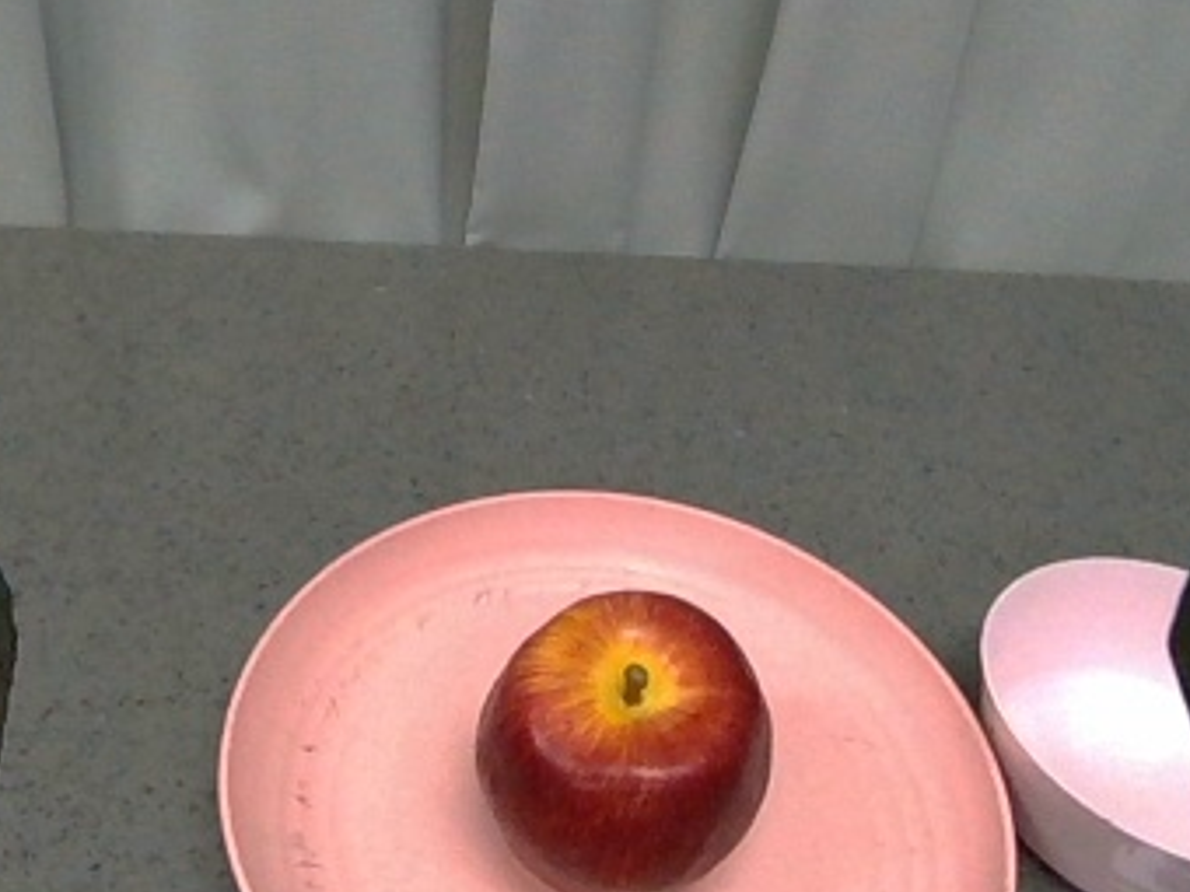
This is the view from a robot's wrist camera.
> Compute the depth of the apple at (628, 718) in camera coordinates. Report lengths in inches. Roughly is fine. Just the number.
14
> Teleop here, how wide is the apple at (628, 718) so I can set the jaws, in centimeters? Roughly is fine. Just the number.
8
